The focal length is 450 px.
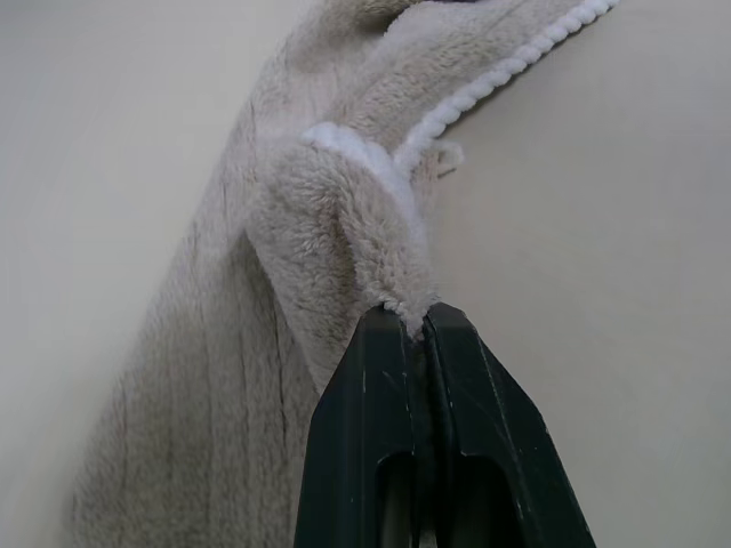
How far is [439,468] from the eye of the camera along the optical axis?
0.061 m

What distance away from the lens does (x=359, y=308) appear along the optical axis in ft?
0.295

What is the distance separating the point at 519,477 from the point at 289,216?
67 mm

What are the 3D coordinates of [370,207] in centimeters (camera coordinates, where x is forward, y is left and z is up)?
(8.7, -0.1, 1.3)

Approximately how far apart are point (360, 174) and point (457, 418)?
0.051m

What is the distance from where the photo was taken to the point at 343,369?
0.068 m

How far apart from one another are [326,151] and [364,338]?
1.66 inches

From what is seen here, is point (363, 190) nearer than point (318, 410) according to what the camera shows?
No

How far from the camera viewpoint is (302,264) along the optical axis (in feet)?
0.316

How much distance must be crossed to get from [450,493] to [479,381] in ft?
0.052

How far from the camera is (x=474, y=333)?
0.074 meters

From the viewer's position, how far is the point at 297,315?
0.320 feet

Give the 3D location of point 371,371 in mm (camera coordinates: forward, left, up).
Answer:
(66, -1, -14)

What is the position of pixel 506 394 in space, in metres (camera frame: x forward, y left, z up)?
(0.065, -0.020, -0.017)

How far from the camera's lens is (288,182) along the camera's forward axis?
96mm

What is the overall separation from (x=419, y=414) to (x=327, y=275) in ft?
0.124

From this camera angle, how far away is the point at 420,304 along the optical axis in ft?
0.268

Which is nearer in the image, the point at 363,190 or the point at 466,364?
the point at 466,364

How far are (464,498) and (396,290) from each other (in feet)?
0.118

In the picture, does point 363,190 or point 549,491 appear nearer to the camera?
point 549,491

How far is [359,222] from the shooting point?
8.7 centimetres
